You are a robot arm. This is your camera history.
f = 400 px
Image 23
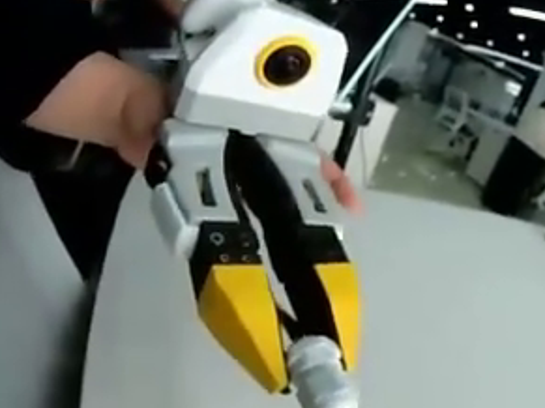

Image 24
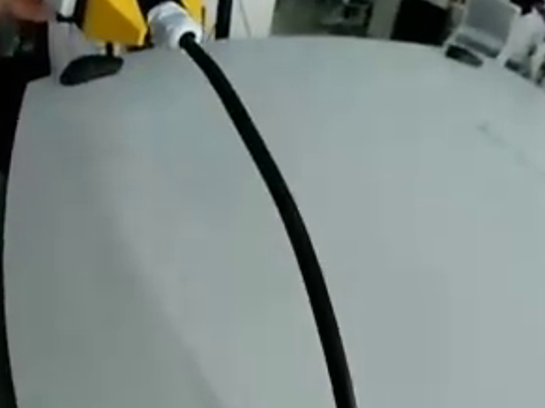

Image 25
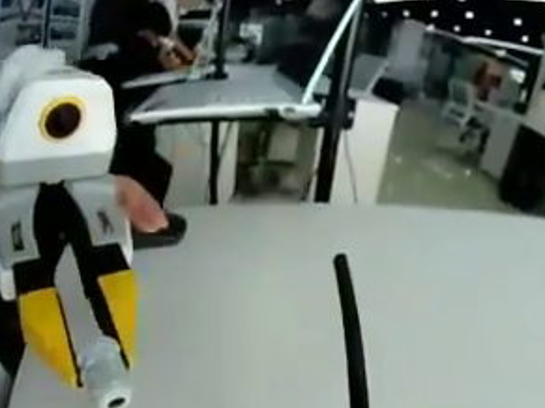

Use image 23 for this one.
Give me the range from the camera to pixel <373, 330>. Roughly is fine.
38 cm

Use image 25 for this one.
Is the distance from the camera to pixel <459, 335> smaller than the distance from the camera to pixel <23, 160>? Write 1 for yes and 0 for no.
0

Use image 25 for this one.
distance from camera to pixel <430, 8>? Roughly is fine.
502 cm

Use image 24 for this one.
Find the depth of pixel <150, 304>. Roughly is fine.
22 cm

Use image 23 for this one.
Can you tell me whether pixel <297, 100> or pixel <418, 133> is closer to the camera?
pixel <297, 100>

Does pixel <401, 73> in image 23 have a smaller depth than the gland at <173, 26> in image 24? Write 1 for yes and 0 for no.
0

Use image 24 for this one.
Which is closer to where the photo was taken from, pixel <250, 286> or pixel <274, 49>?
pixel <250, 286>

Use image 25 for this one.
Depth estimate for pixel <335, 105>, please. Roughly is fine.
71 cm

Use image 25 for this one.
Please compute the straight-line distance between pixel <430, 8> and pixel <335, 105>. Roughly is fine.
552 cm

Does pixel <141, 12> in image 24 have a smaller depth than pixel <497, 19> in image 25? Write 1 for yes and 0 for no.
1

